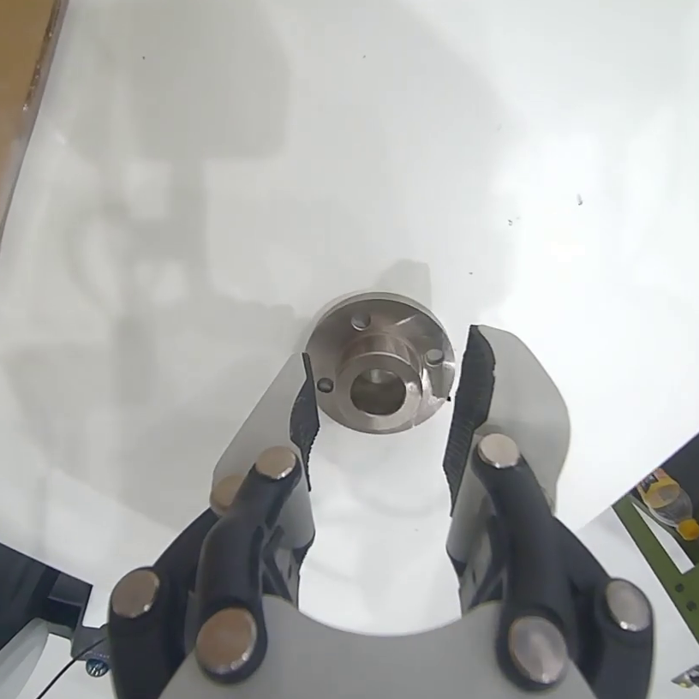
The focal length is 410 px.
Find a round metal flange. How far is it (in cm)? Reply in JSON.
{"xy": [382, 355], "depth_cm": 13.1}
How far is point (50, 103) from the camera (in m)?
0.12
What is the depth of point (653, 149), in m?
0.12
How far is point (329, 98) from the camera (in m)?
0.12
